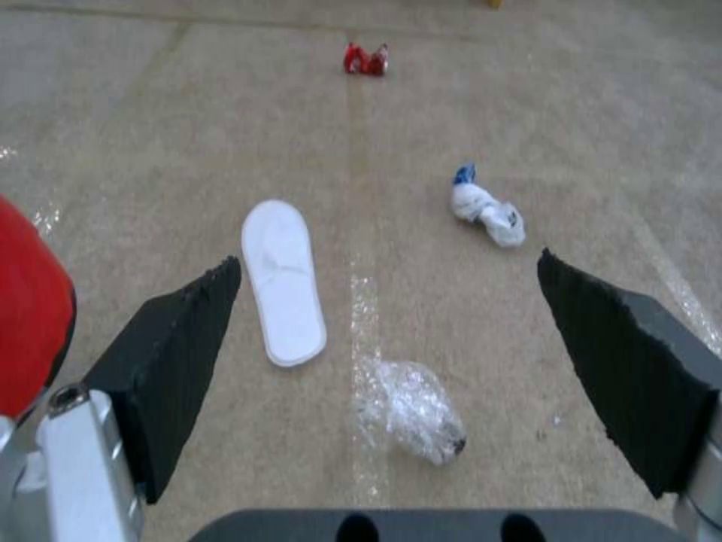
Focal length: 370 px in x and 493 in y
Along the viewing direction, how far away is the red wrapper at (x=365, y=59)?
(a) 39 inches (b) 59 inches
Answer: a
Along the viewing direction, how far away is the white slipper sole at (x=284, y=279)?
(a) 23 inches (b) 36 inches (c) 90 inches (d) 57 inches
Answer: a
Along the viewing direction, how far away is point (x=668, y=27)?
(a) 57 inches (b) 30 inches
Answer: a
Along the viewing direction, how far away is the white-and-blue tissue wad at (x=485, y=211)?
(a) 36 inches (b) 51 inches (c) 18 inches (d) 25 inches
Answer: d
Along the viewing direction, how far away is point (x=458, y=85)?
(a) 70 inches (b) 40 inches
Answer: b
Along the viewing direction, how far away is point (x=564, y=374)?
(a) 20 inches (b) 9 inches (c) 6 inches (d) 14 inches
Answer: a
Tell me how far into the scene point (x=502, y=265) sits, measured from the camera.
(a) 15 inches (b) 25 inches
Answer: b
